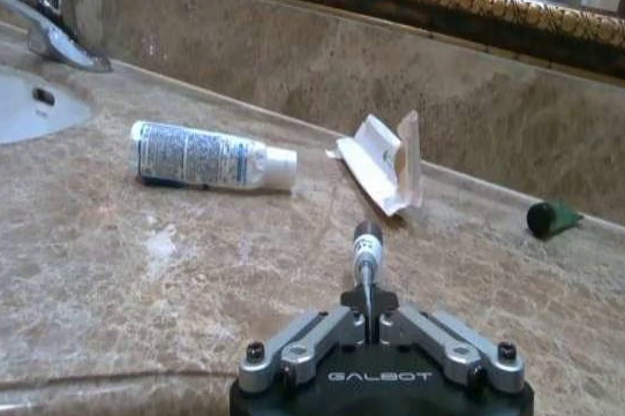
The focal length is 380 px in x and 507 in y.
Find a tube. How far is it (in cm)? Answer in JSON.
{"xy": [206, 156], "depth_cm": 32.1}
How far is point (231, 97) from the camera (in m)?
0.594
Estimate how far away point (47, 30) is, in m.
0.561
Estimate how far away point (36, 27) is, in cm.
56.4
